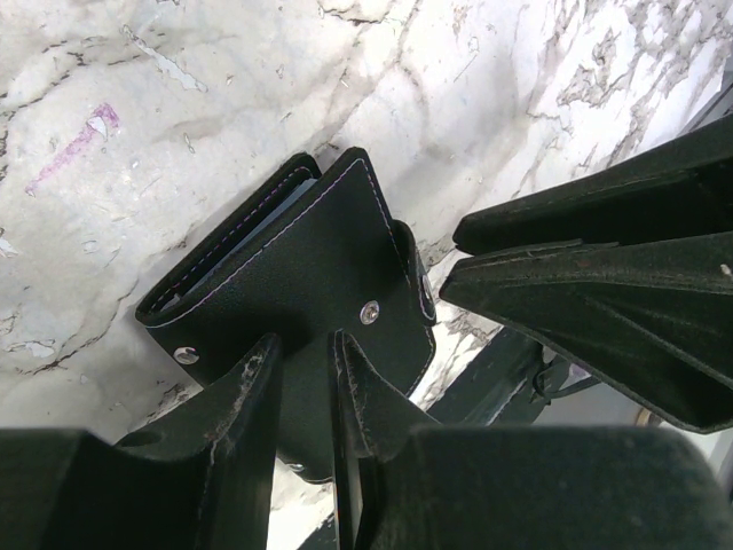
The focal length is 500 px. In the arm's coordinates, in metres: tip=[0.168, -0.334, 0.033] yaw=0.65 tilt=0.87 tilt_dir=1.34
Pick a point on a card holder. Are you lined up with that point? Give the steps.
Card holder: at (304, 269)
Going straight down, the gripper lands at: (292, 335)
Offset right in the image ~ 0.004 m
Offset up in the image ~ 0.021 m
Image right, in the arm's axes = (cos(yaw), sin(yaw)) = (cos(0.65), sin(0.65)) = (0.796, 0.605)
Image up, in the arm's axes = (-sin(yaw), cos(yaw)) = (-0.605, 0.796)
Move = offset right * image right + offset up * image up = 0.004 * (0.796, 0.605) + 0.021 * (-0.605, 0.796) = (-0.010, 0.019) m
Target = tip + move = (0.168, -0.334) + (-0.010, 0.019) = (0.158, -0.315) m
Length of the move = sqrt((-0.010)**2 + 0.019**2) = 0.021 m
Lined up (within 0.02 m)? 0.021 >= 0.02, so no
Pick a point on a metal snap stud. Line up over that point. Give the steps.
Metal snap stud: at (371, 308)
Going straight down, the gripper lands at: (292, 335)
Offset right in the image ~ 0.034 m
Offset up in the image ~ -0.001 m
Image right, in the arm's axes = (cos(yaw), sin(yaw)) = (cos(0.65), sin(0.65)) = (0.796, 0.605)
Image up, in the arm's axes = (-sin(yaw), cos(yaw)) = (-0.605, 0.796)
Move = offset right * image right + offset up * image up = 0.034 * (0.796, 0.605) + (-0.001) * (-0.605, 0.796) = (0.028, 0.020) m
Target = tip + move = (0.168, -0.334) + (0.028, 0.020) = (0.196, -0.314) m
Length of the move = sqrt(0.028**2 + 0.020**2) = 0.034 m
Lined up before the move (within 0.02 m)? 0.034 >= 0.02, so no
